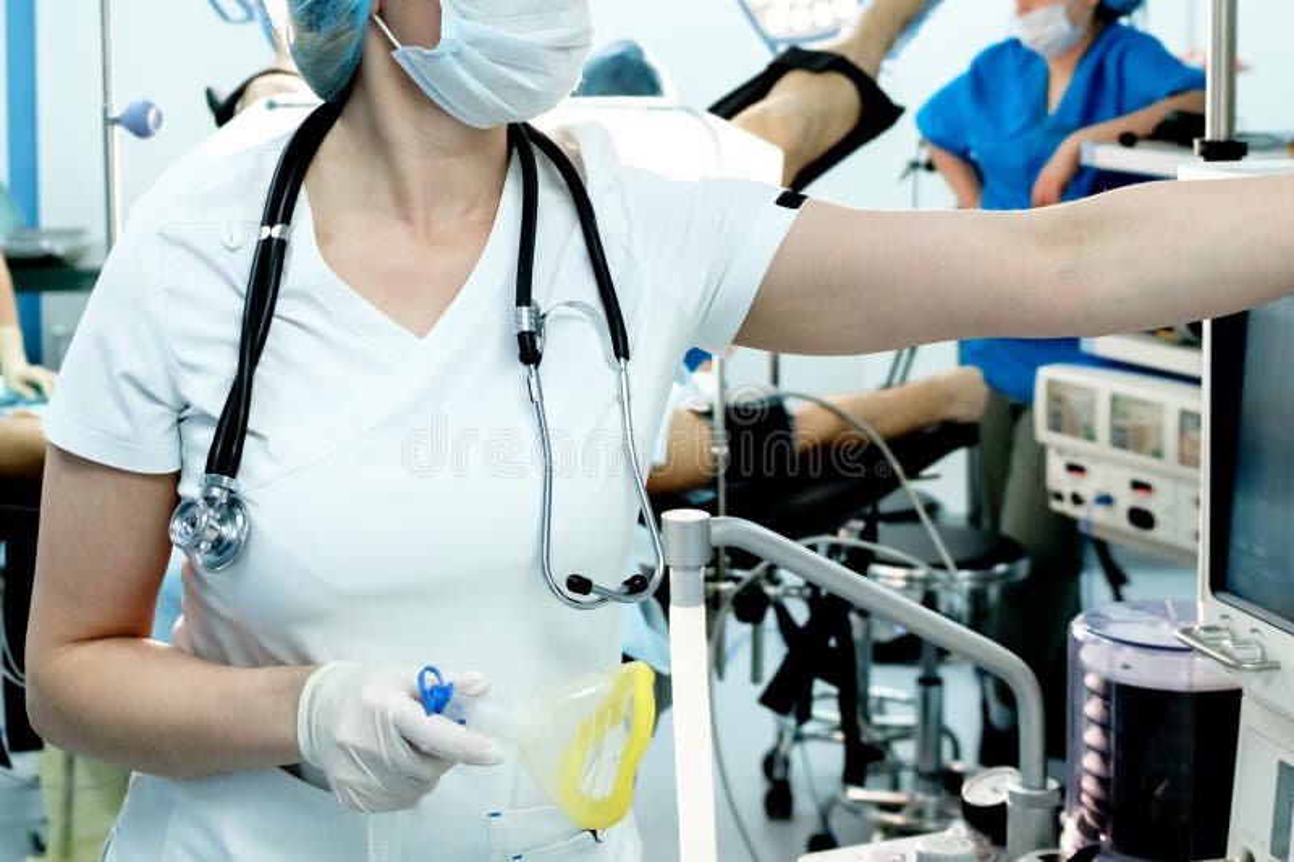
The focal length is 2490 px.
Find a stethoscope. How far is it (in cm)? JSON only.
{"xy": [219, 487], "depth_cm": 158.2}
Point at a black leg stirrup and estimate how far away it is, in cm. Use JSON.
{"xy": [819, 63], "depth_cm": 306.5}
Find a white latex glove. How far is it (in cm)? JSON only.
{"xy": [382, 736], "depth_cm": 152.9}
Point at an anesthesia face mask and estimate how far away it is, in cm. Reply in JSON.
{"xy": [568, 736], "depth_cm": 154.6}
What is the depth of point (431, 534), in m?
1.608
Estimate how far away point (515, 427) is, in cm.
163.8
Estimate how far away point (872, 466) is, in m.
3.062
